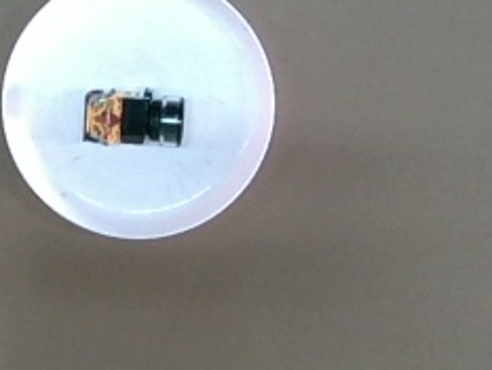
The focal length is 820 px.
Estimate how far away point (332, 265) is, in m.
0.588
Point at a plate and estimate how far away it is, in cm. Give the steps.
Position in the image: (155, 32)
Edge pixels: (3, 104), (273, 104)
Size in the image = 273 − 3 = 270 px
Actual size ≈ 18.4 cm
Distance = focal length × actual size / size in the image = 820 × 18.4 / 270 = 55.9 cm
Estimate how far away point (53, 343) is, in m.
0.598
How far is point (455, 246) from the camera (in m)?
0.585
